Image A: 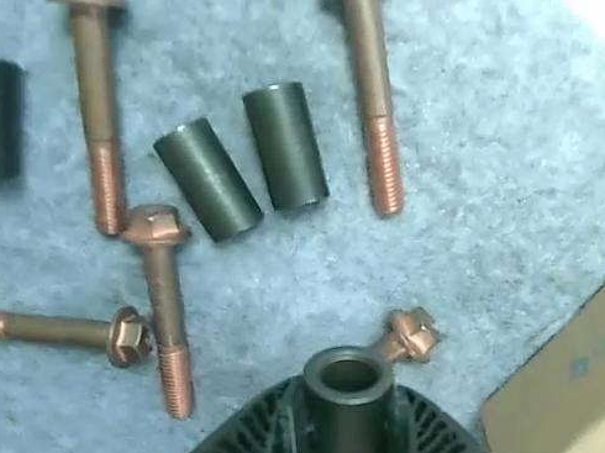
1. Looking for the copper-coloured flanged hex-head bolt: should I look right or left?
left
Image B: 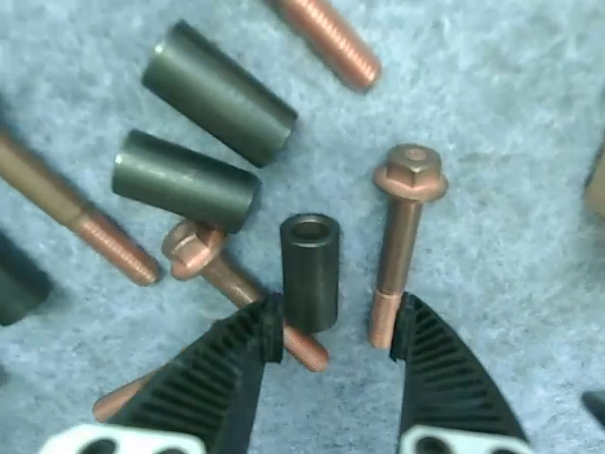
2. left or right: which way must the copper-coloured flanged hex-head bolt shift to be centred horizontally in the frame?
left
